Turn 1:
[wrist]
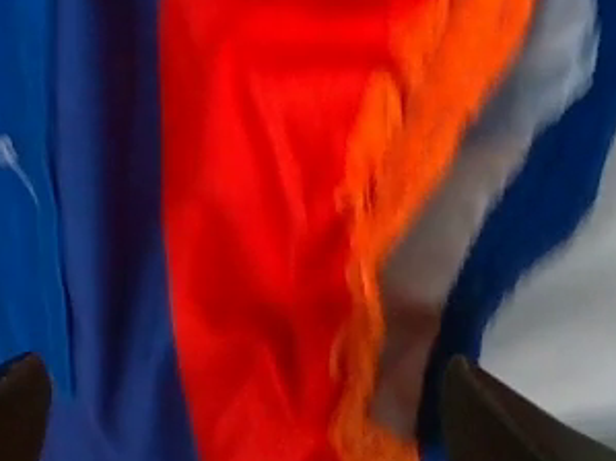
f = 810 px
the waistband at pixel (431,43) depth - 198 mm
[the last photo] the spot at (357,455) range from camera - 204 mm
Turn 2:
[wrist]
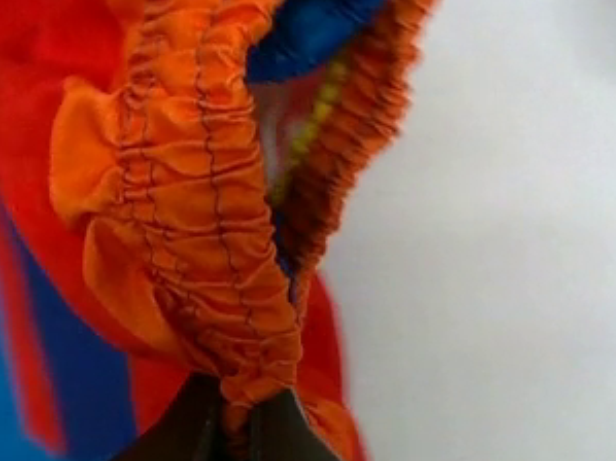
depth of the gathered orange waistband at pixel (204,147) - 106 mm
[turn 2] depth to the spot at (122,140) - 110 mm
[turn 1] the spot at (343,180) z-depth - 207 mm
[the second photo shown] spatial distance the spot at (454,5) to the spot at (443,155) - 57 mm
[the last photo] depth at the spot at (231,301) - 114 mm
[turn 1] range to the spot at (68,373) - 215 mm
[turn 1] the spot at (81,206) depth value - 206 mm
